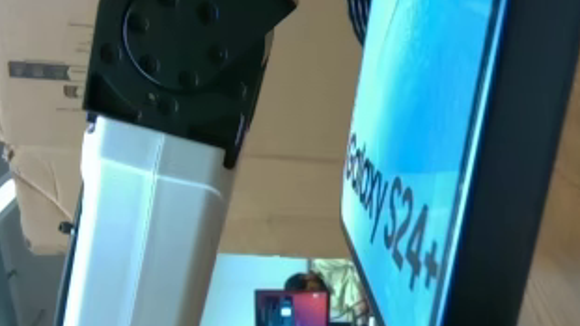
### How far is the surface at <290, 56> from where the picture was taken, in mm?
779 mm

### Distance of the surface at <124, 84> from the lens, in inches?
9.3 in

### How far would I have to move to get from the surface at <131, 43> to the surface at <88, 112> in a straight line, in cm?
3.3 cm

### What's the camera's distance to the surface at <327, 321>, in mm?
2769 mm

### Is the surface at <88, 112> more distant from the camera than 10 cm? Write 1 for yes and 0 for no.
1

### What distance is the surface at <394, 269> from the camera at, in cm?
7.0 cm

